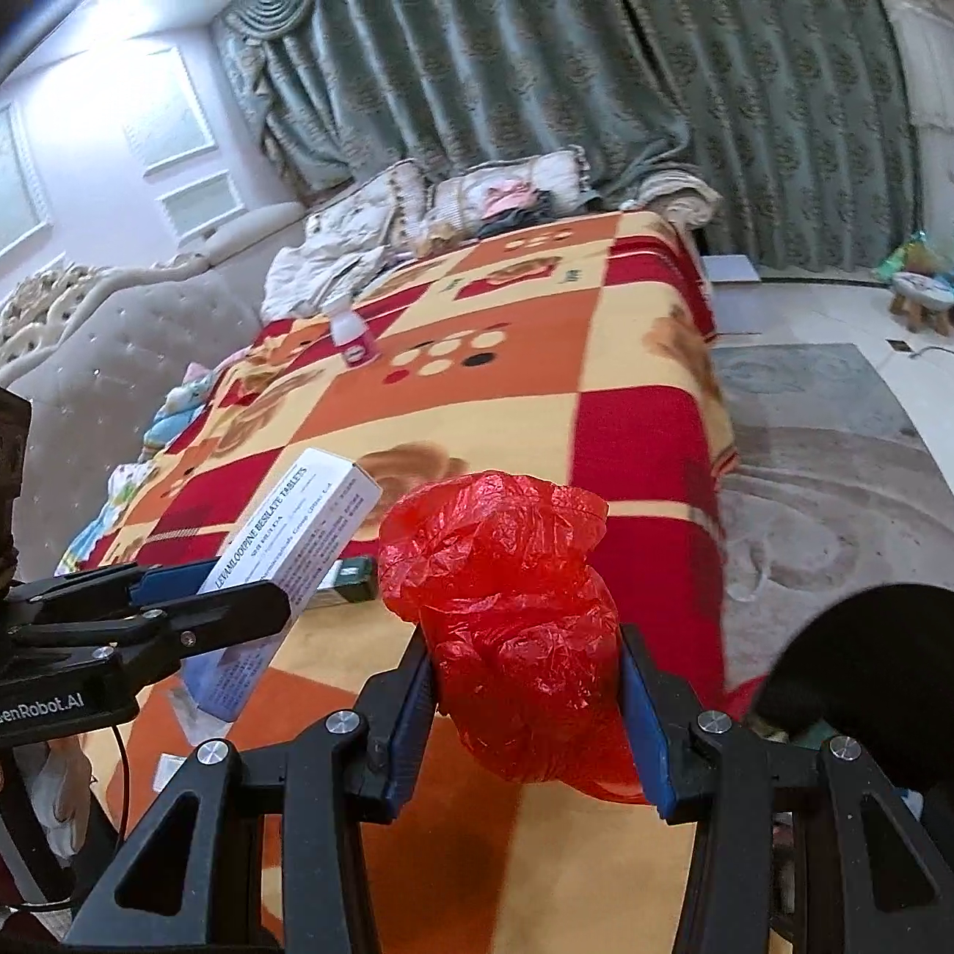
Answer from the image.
To fit around the red bag near (x=481, y=558), the fingers should spread four centimetres.
From the lens, the small bottle near (x=351, y=332) is about fifty-four centimetres away.
Measured point to point, the white box near (x=305, y=521) and the grey rug near (x=836, y=501) are ninety-four centimetres apart.
Of the two, the patterned blanket near (x=550, y=352) and the white box near (x=305, y=521), the farther is the patterned blanket.
